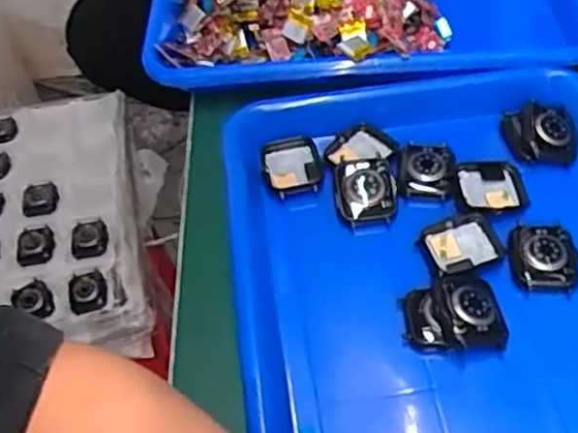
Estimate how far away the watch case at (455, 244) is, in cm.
41.5
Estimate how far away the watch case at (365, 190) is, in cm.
44.0
